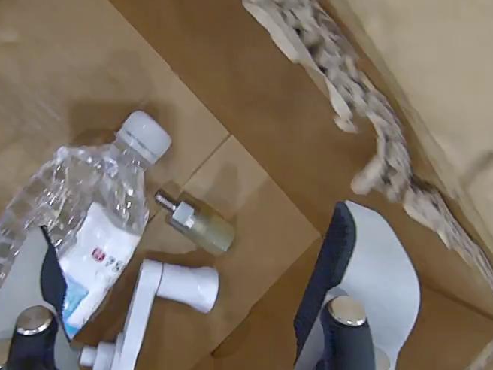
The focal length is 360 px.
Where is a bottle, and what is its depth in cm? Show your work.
Location: (89, 198)
Edges: (8, 206), (117, 278)
Apparent size = √((117 - 8)² + (278 - 206)²) = 131 px
Actual size ≈ 8.6 cm
Distance = focal length · actual size / apparent size = 360 · 8.6 / 131 = 23.6 cm
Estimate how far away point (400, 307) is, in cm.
8.7
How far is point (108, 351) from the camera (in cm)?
26.0
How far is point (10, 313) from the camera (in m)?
0.093
